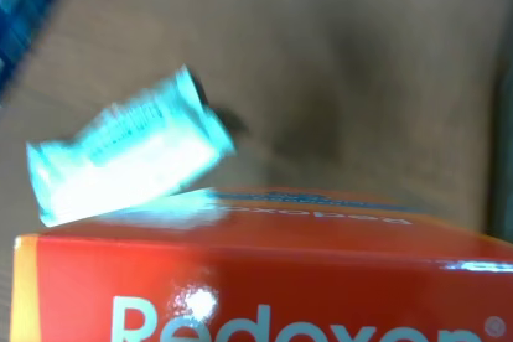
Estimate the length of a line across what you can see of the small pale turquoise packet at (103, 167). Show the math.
Physical span ≈ 12.3 cm
Endpoints: (38, 200), (214, 112)
Apparent span = √((214 - 38)² + (200 - 112)²) = 197 px
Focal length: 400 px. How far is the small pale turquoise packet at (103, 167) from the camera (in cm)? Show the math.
Depth = focal length × physical span / apparent span = 400 × 12.3 / 197 = 25.0 cm
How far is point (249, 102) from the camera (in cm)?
29.1
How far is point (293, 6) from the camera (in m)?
0.31
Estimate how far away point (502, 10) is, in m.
0.32
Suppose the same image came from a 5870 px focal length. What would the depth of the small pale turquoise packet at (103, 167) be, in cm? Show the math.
Depth = focal length × physical span / apparent span = 5870 × 12.3 / 197 = 366.5 cm
